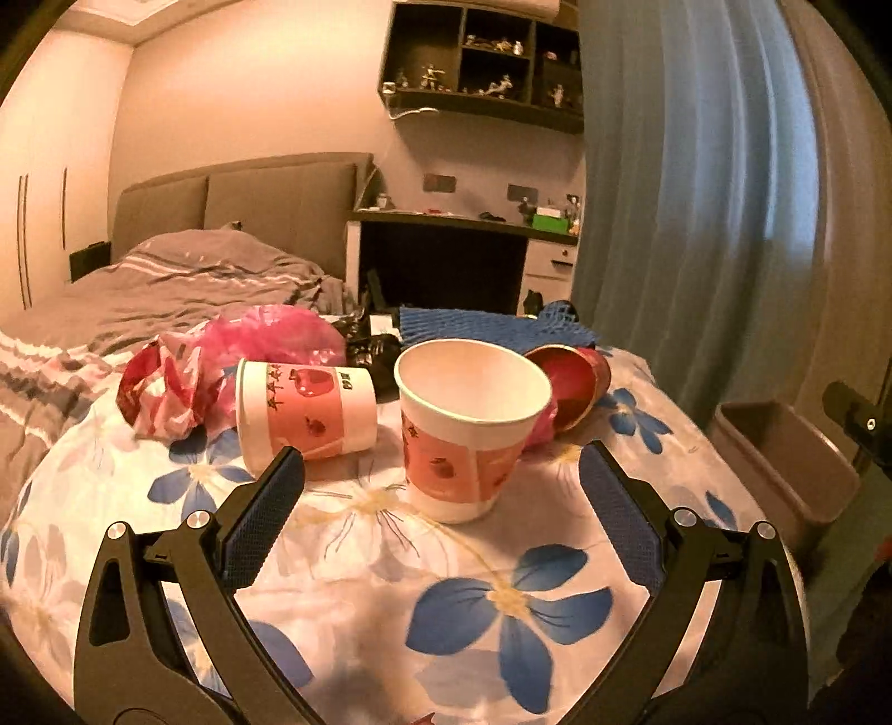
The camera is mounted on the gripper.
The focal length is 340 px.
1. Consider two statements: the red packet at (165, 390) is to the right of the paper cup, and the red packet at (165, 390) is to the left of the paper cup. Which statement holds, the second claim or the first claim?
the second claim
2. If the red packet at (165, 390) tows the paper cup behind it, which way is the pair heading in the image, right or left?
left
